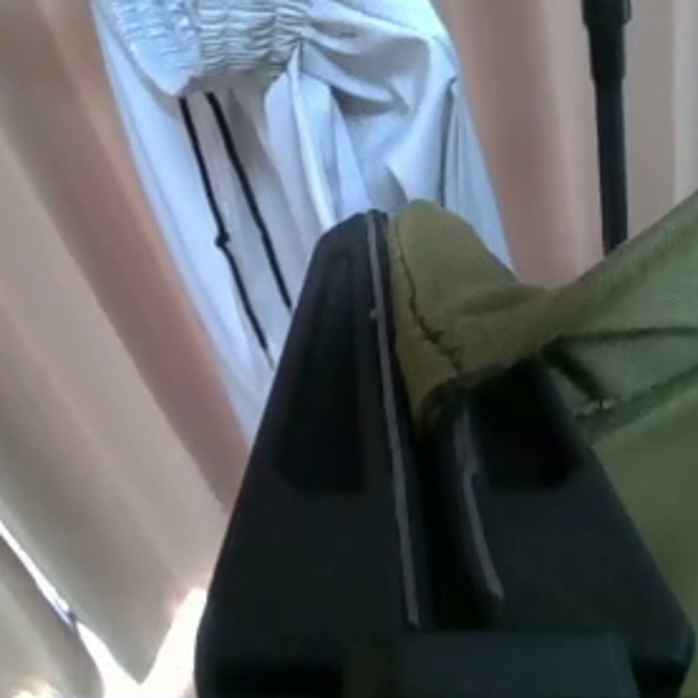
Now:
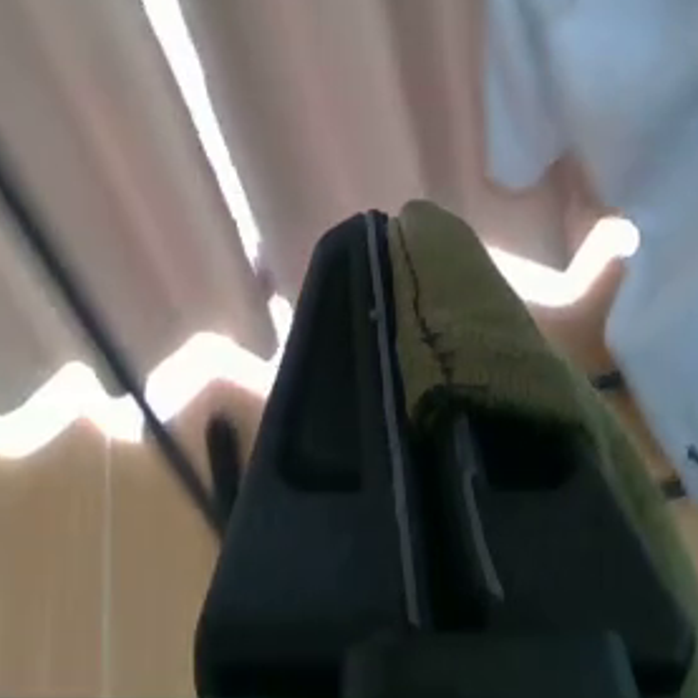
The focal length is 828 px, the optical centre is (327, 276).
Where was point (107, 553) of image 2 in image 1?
out of view
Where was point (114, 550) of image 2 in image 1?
out of view
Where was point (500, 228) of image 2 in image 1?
hidden
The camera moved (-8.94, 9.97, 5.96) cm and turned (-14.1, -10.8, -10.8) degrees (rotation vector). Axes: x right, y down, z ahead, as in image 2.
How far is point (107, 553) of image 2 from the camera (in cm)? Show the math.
Match in image 1: out of view, so can't triangulate
Depth by eye: about 105.2 cm
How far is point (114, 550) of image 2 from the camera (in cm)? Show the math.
Match in image 1: out of view, so can't triangulate
Depth by eye: about 105.3 cm
